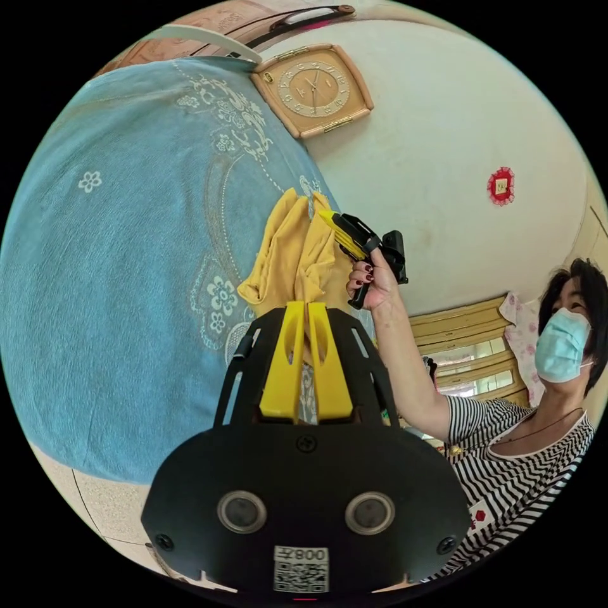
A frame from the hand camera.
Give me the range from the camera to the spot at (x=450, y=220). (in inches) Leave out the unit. 34.9
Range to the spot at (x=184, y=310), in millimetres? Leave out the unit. 143
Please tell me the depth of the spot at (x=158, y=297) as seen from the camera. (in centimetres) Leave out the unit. 12.1
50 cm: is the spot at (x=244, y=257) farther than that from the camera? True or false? false
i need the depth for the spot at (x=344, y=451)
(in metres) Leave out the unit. 0.045
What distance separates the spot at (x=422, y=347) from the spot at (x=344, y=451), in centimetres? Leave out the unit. 237.0
